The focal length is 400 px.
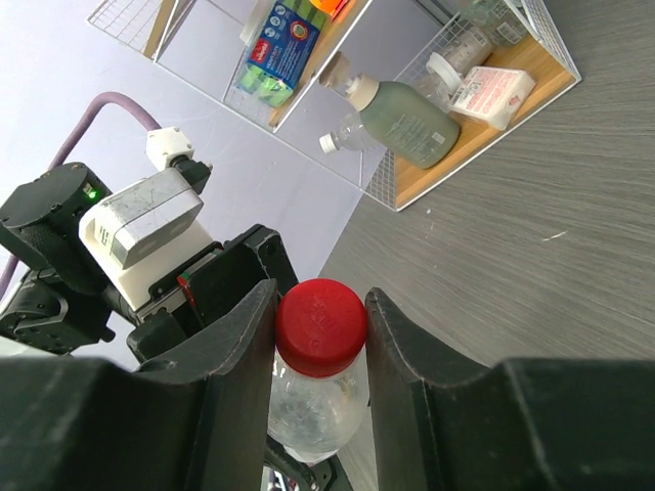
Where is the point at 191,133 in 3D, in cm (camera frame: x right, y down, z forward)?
(-24.4, -19.9, 71.1)

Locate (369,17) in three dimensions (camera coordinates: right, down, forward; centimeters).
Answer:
(7.7, -43.1, 75.3)

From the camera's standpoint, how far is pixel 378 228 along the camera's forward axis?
0.680 metres

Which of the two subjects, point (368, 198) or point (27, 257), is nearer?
point (27, 257)

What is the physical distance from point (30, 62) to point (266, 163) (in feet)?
1.287

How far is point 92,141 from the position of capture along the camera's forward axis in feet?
2.180

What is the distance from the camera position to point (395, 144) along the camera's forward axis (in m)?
0.567

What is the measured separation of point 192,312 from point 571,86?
471 millimetres

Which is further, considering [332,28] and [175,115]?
[175,115]

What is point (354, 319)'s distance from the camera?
0.129m

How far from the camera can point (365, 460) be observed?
488 millimetres

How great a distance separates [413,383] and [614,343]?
0.334 meters

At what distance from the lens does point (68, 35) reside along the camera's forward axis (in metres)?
0.608

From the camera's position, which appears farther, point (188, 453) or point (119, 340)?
point (119, 340)

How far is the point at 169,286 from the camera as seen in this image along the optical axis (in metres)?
0.215

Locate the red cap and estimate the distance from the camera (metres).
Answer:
(319, 325), 0.127 metres

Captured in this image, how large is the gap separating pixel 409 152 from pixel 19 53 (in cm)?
60.1

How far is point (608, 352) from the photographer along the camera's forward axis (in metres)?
0.315
